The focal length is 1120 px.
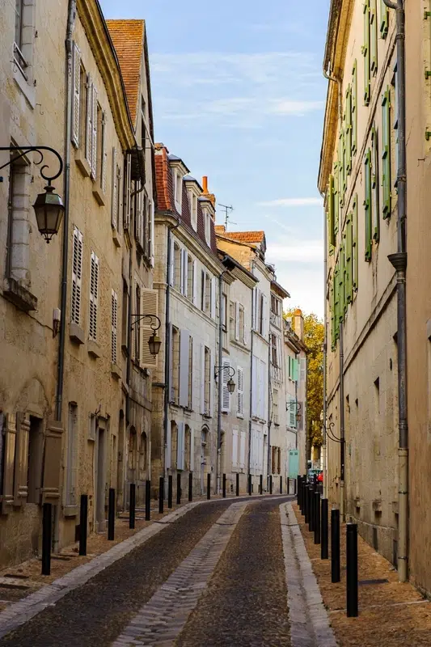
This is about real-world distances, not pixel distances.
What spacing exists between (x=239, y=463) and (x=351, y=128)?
89.6 ft

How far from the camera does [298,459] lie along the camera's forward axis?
63.7m

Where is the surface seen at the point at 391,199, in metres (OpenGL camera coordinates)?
(2.11, 1.49, -13.38)

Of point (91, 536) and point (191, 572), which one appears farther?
point (91, 536)

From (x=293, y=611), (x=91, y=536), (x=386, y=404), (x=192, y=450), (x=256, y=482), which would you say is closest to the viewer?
(x=293, y=611)

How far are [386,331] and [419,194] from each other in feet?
10.6

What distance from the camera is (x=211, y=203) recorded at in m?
41.9

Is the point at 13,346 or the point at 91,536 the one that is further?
the point at 91,536

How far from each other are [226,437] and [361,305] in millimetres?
26540

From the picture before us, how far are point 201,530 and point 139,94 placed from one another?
11.3 metres

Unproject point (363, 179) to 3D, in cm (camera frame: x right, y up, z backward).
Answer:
(236, 230, -1780)

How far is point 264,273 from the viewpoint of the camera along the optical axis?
175ft

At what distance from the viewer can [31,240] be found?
13117 millimetres

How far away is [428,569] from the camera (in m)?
10.1

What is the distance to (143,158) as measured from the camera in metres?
25.0

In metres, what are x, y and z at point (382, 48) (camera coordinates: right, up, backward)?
(2.24, 3.71, -15.03)

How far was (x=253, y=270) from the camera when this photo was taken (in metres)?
50.6

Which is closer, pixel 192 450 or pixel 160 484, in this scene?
pixel 160 484

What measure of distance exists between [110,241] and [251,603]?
11.6 m

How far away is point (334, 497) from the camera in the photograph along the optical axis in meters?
27.1

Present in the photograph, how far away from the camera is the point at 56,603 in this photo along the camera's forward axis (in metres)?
9.60

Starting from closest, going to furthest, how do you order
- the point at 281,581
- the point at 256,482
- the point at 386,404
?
the point at 281,581 → the point at 386,404 → the point at 256,482

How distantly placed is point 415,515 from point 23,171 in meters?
5.81
